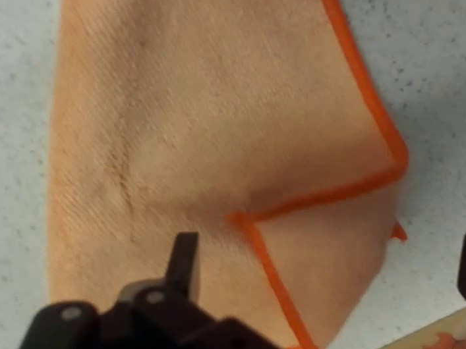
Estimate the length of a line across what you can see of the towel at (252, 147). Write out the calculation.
True span ≈ 16.1 cm
Edge pixels: (51, 129), (406, 161)
Span in the image = sqrt((406 - 51)^2 + (161 - 129)^2) = 356 px
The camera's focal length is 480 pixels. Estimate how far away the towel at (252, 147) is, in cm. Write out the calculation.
Distance from the camera = focal length * true span / span in the image = 480 * 16.1 / 356 = 21.7 cm
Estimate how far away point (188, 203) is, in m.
0.21
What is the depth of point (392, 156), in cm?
23.1
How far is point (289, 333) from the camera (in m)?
0.27
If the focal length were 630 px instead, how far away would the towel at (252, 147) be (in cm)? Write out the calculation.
Distance from the camera = focal length * true span / span in the image = 630 * 16.1 / 356 = 28.5 cm
